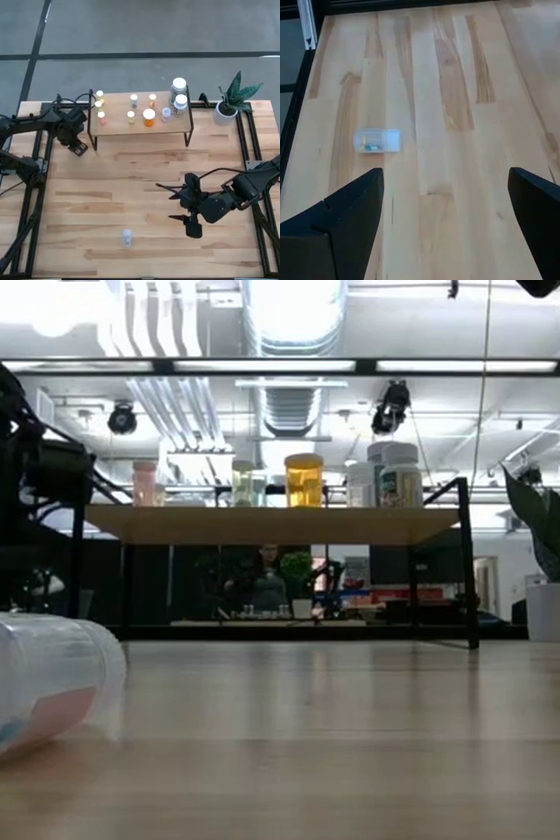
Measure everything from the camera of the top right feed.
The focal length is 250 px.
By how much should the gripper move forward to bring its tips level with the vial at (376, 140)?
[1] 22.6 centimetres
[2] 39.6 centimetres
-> 1
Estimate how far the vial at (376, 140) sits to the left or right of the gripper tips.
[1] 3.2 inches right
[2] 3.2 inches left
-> 2
